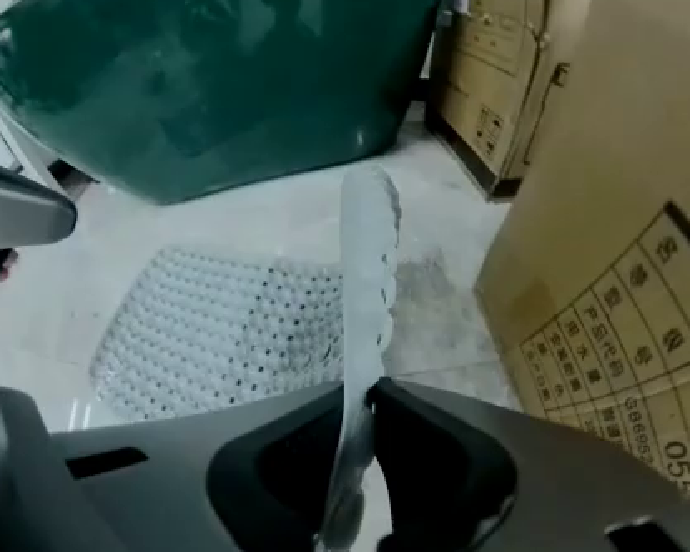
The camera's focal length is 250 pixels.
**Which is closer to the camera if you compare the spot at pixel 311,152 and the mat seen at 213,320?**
The mat seen at 213,320.

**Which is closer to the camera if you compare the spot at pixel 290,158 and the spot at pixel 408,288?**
The spot at pixel 408,288.

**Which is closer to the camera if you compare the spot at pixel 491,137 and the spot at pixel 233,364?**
The spot at pixel 233,364.

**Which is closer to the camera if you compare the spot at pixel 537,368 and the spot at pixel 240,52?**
The spot at pixel 537,368.

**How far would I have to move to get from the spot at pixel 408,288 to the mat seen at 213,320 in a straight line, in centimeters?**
approx 32.3 cm

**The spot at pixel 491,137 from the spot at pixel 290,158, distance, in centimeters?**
I get 44.9 cm.

